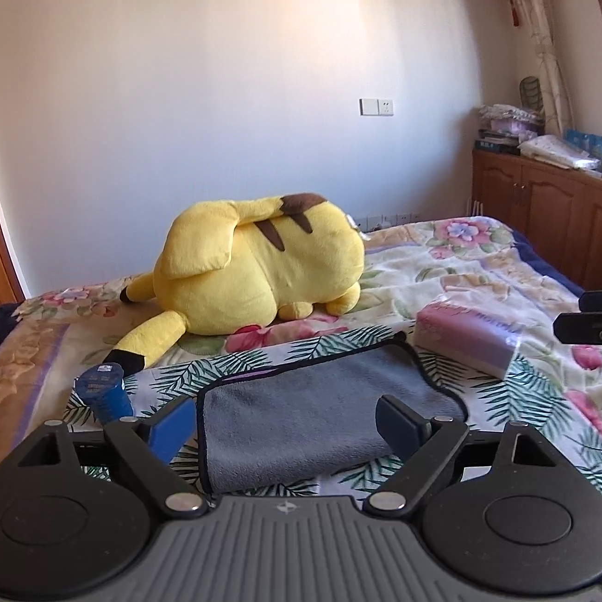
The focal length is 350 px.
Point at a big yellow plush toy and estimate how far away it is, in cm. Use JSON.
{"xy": [257, 269], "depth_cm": 58.0}
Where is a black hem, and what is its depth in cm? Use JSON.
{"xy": [203, 440], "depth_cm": 36.0}
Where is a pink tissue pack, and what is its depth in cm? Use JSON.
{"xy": [466, 338], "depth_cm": 42.9}
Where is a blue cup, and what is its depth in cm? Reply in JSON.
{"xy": [104, 389], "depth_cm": 36.8}
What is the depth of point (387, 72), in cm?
129.0
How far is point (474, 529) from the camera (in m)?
0.048
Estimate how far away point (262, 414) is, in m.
0.397
